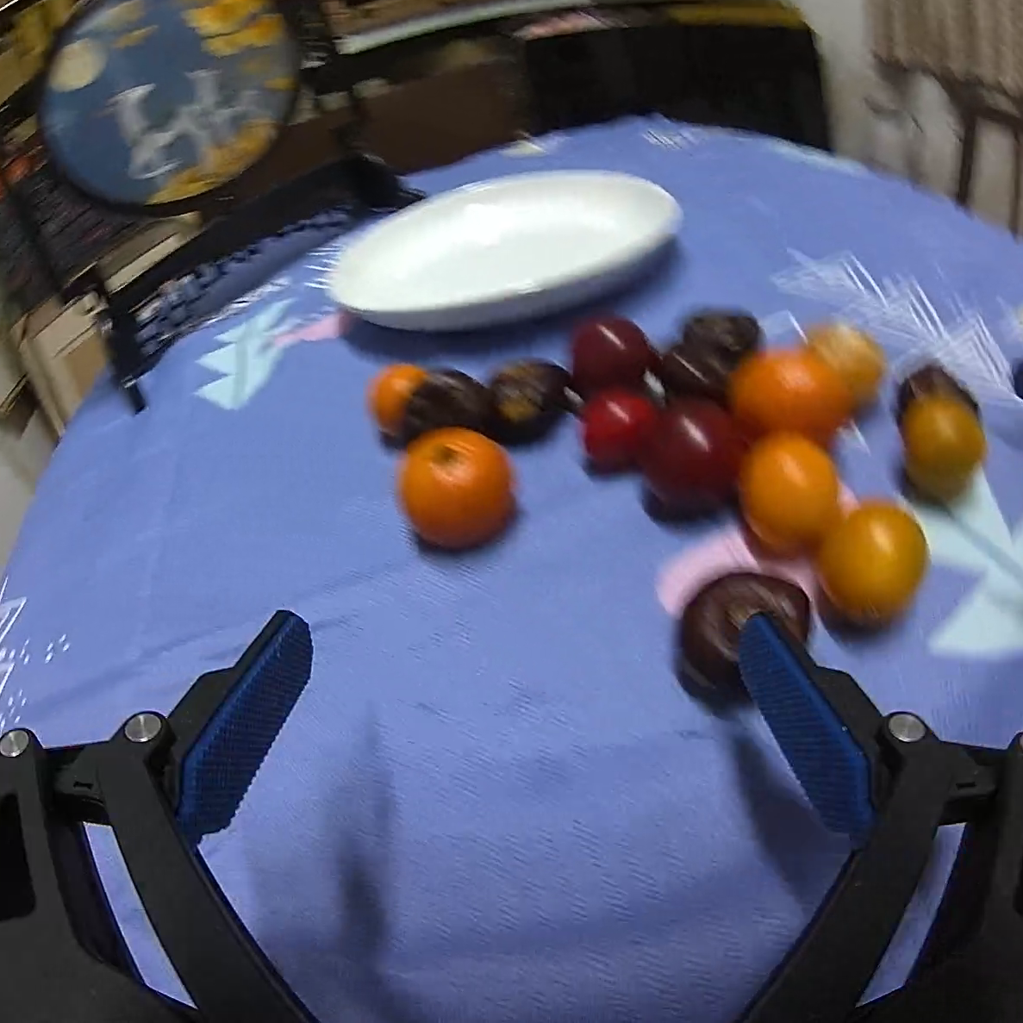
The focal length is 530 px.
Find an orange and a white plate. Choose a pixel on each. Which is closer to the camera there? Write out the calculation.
Orange: at (457, 476), depth ≈ 18.0 cm
White plate: at (520, 246), depth ≈ 38.2 cm
Depths: 18.0 < 38.2
Answer: orange
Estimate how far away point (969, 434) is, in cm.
14.2
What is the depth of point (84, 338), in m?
0.998
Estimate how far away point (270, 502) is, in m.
0.243
